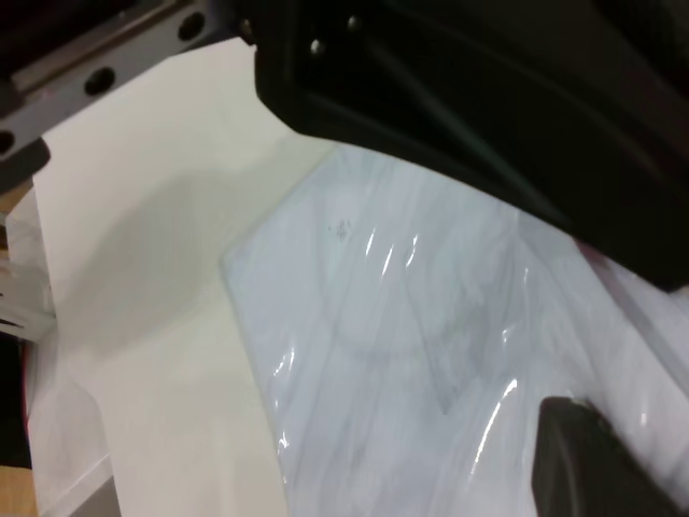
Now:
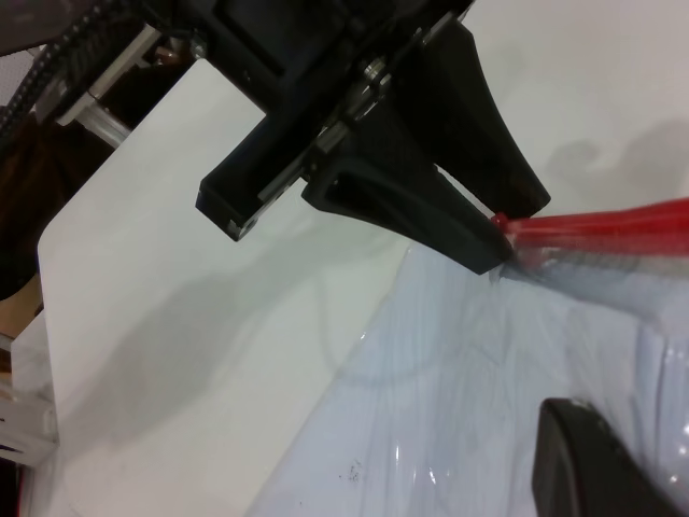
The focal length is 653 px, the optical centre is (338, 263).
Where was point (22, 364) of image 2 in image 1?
[17, 239]
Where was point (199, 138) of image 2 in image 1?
out of view
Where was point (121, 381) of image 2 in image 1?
[118, 250]
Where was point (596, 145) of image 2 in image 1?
out of view
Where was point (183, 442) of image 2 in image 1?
[189, 313]
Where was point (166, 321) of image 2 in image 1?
[164, 185]
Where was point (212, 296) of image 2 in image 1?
[215, 157]
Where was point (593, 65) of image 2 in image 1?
out of view
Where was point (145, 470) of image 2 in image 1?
[149, 342]
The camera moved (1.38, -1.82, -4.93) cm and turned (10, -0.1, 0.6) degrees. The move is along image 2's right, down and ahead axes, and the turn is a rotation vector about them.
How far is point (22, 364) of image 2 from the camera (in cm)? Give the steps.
Same point in image 1: (17, 239)
Lens distortion: small
Corrected for the turn = (17, 239) rotated by (-10, 0.1, -0.6) degrees = (16, 357)
Shift in y = 357 − 364 = -7 px, too small to triangulate
Estimated depth ≈ 136.3 cm
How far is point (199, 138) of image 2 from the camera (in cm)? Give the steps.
Same point in image 1: out of view, so can't triangulate
Estimated depth ≈ 62.5 cm
